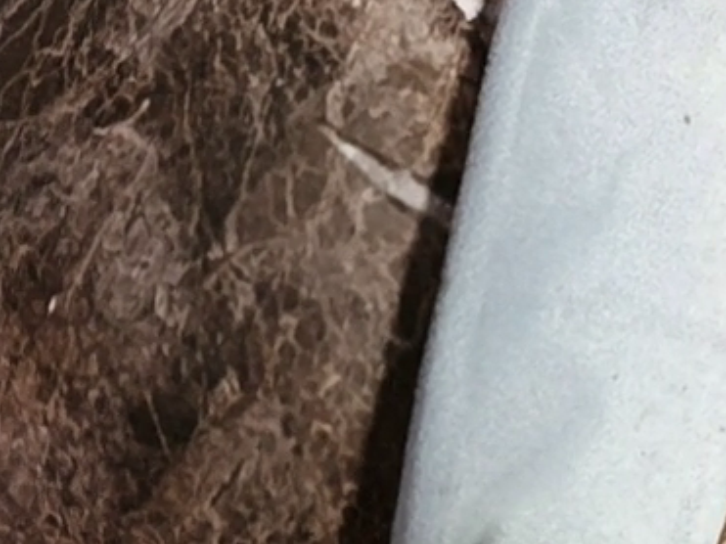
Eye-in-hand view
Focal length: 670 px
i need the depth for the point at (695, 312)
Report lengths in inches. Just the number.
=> 4.2
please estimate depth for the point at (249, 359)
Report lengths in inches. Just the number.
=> 3.7
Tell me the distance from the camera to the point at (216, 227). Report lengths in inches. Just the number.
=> 3.7
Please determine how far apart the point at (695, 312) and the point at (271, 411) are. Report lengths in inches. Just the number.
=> 2.9
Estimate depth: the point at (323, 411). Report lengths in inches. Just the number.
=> 3.8
